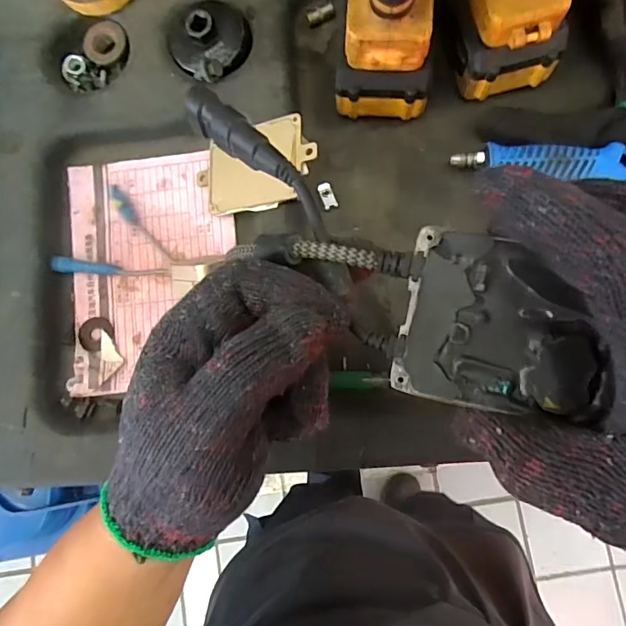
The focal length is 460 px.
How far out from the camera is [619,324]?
134 millimetres

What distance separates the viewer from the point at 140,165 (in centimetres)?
42.3

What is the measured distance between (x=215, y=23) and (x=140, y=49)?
0.07m

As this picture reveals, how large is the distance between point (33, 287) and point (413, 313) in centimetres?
33.6

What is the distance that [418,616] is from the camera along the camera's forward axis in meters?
0.28

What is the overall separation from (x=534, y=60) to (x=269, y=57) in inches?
8.60

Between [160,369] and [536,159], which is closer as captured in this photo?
[160,369]

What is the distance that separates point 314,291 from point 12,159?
353 mm

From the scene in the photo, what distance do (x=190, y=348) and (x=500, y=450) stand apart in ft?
0.42

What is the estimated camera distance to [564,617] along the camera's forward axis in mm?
1087

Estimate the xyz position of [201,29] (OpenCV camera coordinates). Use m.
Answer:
(-0.095, -0.240, 0.393)

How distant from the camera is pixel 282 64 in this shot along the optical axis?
0.41 meters

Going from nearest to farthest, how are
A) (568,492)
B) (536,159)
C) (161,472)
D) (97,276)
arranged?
(568,492) → (161,472) → (536,159) → (97,276)

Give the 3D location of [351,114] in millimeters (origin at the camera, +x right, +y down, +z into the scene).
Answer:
(33, -172, 401)

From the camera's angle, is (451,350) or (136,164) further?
(136,164)

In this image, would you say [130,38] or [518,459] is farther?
[130,38]

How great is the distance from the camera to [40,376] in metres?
0.37

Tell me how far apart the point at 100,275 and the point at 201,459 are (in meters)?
0.29

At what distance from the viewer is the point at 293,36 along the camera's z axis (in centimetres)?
42.4

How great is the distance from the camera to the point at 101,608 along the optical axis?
0.662 feet

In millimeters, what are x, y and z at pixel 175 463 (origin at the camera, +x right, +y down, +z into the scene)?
(-52, 57, 173)

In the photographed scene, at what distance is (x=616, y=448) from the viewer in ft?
0.48

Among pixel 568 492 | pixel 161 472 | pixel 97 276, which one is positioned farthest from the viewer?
pixel 97 276
